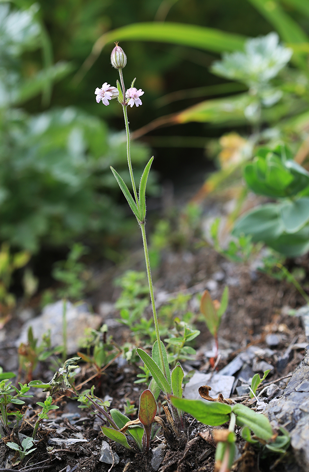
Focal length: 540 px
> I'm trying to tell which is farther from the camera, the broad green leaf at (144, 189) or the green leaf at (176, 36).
green leaf
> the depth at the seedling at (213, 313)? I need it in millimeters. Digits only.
355
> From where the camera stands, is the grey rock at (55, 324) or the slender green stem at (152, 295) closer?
slender green stem
